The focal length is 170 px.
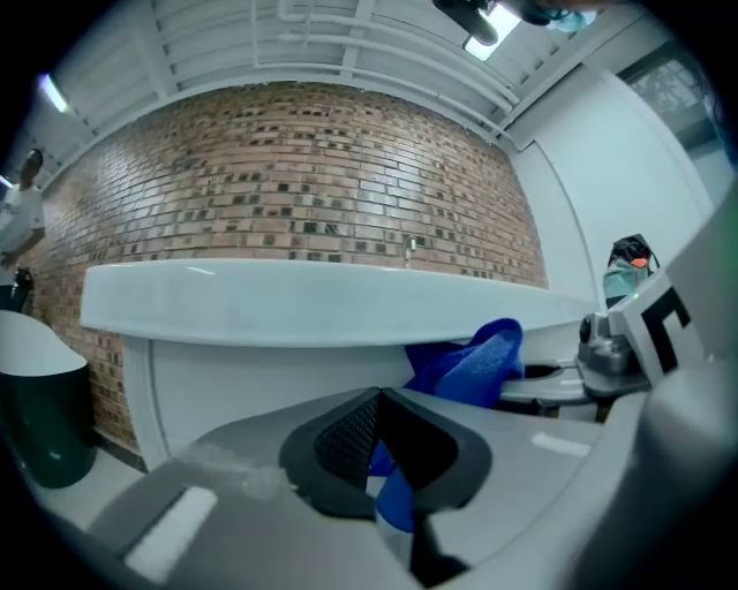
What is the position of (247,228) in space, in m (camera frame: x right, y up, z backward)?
(-0.458, 0.258, -0.521)

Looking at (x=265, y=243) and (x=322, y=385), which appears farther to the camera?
(x=265, y=243)

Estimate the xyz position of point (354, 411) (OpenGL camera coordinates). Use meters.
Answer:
(-0.010, -0.057, -0.079)

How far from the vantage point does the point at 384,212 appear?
2.240 ft

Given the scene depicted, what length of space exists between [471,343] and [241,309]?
141 mm

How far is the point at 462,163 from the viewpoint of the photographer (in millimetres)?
911

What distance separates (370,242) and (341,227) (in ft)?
0.41

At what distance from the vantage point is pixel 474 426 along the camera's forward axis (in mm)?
56

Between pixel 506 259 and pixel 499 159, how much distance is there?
3.601ft

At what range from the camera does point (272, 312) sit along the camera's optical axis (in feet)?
0.26

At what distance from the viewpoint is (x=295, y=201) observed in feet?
1.91

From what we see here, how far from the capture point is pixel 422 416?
0.07 meters

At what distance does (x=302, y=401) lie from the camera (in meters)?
0.12

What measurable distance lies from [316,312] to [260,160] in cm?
90.1

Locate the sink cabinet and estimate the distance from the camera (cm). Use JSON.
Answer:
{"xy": [254, 375], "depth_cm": 10.7}

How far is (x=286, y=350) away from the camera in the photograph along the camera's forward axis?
0.12m

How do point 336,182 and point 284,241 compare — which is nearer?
point 284,241

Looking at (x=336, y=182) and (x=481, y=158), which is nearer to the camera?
(x=336, y=182)
